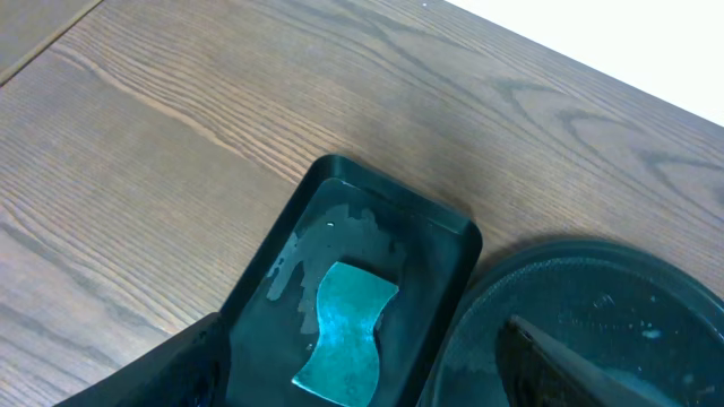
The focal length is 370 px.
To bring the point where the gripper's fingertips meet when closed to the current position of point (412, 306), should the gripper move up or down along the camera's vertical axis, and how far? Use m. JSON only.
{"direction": "down", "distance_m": 0.070}

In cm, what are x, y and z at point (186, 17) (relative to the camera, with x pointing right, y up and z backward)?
(-23.7, 24.7, -48.2)

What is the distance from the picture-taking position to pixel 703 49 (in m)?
0.408

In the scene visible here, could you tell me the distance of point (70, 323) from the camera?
345 mm

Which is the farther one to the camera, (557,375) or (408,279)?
(408,279)

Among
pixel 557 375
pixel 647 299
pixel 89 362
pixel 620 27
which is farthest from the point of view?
pixel 620 27

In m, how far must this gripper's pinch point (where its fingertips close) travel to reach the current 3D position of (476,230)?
0.288

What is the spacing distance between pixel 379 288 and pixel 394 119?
0.209 metres

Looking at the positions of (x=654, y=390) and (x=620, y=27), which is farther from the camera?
(x=620, y=27)

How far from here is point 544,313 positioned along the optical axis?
1.211 ft

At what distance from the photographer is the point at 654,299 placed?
379 millimetres

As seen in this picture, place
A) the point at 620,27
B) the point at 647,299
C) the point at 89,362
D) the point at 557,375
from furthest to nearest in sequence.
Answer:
the point at 620,27 > the point at 647,299 > the point at 89,362 > the point at 557,375

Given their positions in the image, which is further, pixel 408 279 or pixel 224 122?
pixel 224 122

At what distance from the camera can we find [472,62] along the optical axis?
480 mm

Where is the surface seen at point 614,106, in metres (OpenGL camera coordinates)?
(0.322, 0.125, -0.468)

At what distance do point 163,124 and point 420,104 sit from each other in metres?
0.305

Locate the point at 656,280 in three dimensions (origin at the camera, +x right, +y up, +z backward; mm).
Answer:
(308, -82, -383)

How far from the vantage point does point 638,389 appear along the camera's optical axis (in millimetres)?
349

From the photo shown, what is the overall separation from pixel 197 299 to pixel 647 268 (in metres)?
0.468

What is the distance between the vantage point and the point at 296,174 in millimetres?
412

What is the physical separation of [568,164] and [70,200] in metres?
0.560

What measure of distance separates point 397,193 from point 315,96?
165 mm

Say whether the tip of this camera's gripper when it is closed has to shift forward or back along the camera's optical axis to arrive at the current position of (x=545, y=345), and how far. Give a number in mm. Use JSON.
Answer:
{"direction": "back", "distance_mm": 19}

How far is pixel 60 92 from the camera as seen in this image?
43.2cm

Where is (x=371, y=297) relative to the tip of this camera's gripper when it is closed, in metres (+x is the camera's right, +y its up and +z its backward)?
(0.007, -0.054, -0.245)

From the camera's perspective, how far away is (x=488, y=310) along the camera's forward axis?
36.8 centimetres

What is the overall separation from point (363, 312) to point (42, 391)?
295mm
